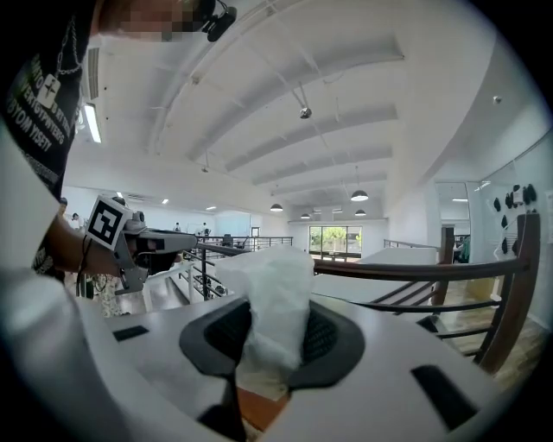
**Checking: how far is the spot at pixel (254, 148) from my camera right now, in feet? A rough figure will do.**
about 11 ft

**how far the spot at pixel (296, 182) from the spot at pixel (317, 217)
Measure in feet. A rough figure will do.**
about 7 ft

**Determine whether the spot at pixel (254, 154) is positioned at a distance of less than 5 ft from the camera.**
no

**is the spot at pixel (172, 149) nearer to camera compared to the spot at pixel (312, 161)**
yes

**Is the spot at pixel (317, 217) in excess of 40 ft from the lens?**
no

**Camera-wise, the spot at pixel (296, 182) or the spot at pixel (170, 152), which is closer?**
the spot at pixel (170, 152)

**Any idea how far the spot at pixel (312, 161) is from the spot at pixel (254, 154), in feet? A rough figure will do.**
about 6 ft

